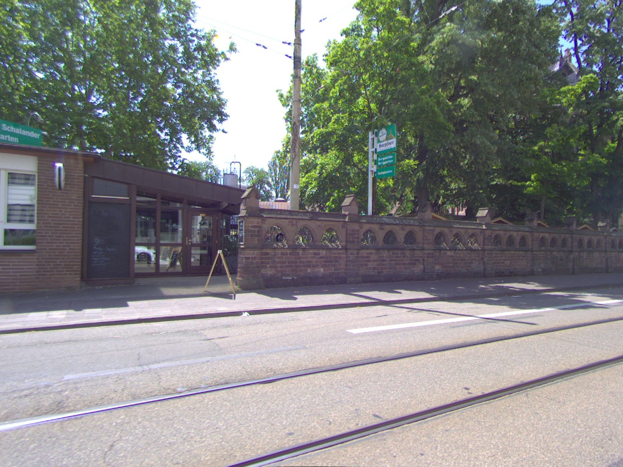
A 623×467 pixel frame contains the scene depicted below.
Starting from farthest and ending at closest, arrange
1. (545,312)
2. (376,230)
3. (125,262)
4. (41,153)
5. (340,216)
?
1. (376,230)
2. (340,216)
3. (125,262)
4. (41,153)
5. (545,312)

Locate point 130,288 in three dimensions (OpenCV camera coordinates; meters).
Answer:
(-4.58, 1.33, 9.76)

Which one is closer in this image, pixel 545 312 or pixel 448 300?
pixel 545 312

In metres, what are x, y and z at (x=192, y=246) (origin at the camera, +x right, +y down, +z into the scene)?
(-4.30, 0.46, 13.87)

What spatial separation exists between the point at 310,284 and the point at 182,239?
4.51 meters

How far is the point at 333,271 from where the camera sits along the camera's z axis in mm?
12411

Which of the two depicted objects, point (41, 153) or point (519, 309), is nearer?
point (519, 309)

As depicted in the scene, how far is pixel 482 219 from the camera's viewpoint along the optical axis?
16.2m

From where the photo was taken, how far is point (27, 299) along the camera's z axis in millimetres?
8228

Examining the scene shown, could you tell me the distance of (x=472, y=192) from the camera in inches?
831

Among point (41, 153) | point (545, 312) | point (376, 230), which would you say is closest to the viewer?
point (545, 312)

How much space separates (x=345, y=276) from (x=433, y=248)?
431 centimetres

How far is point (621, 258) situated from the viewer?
2256 centimetres

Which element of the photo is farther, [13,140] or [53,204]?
[53,204]

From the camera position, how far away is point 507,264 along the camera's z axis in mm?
17124

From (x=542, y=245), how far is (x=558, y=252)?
147 cm

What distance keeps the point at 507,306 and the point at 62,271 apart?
11.1 metres

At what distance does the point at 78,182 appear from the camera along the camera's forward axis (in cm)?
999

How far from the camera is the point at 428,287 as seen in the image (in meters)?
12.0

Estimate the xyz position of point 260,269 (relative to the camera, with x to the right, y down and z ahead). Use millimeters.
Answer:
(-1475, 1010, 11099)

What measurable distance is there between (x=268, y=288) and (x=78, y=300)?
4440 millimetres

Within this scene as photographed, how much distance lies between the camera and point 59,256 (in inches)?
382

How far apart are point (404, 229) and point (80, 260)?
1039 centimetres
